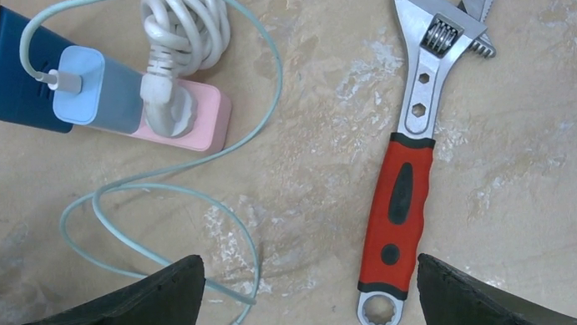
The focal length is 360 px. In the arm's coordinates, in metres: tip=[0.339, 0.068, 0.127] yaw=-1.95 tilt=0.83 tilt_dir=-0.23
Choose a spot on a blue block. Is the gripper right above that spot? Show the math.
Blue block: at (12, 98)
Spot straight below the gripper: (335, 241)
Gap right in the image ≈ -0.171 m
Gap up in the image ≈ 0.085 m
Image right, in the arm's axes = (cos(yaw), sin(yaw)) = (cos(-1.95), sin(-1.95)) = (-0.370, -0.929)
Image up, in the arm's axes = (-sin(yaw), cos(yaw)) = (0.929, -0.370)
Move = gap right * image right + gap up * image up = -0.171 * (-0.370, -0.929) + 0.085 * (0.929, -0.370) = (0.142, 0.127) m
Target = tip + move = (0.339, 0.068) + (0.142, 0.127) = (0.481, 0.195) m
Length of the move = sqrt(0.142^2 + 0.127^2) = 0.191 m
Lined up (within 0.02 m)? 0.191 >= 0.02, so no
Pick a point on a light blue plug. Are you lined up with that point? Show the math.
Light blue plug: at (105, 108)
Spot straight below the gripper: (335, 241)
Gap right in the image ≈ -0.126 m
Gap up in the image ≈ 0.080 m
Image right, in the arm's axes = (cos(yaw), sin(yaw)) = (cos(-1.95), sin(-1.95)) = (-0.370, -0.929)
Image up, in the arm's axes = (-sin(yaw), cos(yaw)) = (0.929, -0.370)
Move = gap right * image right + gap up * image up = -0.126 * (-0.370, -0.929) + 0.080 * (0.929, -0.370) = (0.121, 0.087) m
Target = tip + move = (0.339, 0.068) + (0.121, 0.087) = (0.460, 0.155) m
Length of the move = sqrt(0.121^2 + 0.087^2) = 0.149 m
Lined up (within 0.02 m)? 0.149 >= 0.02, so no
